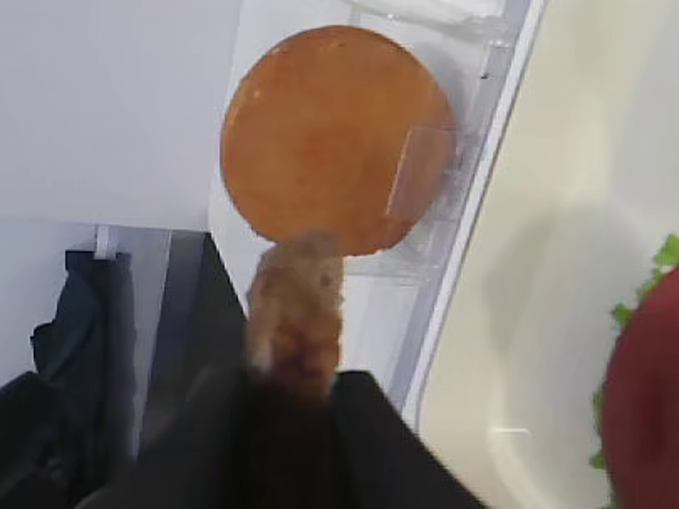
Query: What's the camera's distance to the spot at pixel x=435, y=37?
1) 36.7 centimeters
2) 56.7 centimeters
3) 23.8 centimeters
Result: 1)
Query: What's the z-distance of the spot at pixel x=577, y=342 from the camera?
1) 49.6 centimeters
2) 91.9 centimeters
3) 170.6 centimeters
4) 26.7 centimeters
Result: 4)
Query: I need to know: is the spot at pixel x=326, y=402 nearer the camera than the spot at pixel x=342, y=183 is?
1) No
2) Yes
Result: 2)
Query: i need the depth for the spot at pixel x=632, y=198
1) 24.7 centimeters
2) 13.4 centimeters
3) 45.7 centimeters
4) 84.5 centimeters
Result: 1)
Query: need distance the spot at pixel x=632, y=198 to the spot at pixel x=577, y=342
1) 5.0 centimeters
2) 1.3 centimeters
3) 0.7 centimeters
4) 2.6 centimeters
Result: 1)
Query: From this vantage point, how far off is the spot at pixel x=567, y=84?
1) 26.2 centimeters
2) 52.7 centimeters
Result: 1)
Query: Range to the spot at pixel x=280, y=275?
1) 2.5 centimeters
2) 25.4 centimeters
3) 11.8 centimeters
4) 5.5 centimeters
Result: 3)
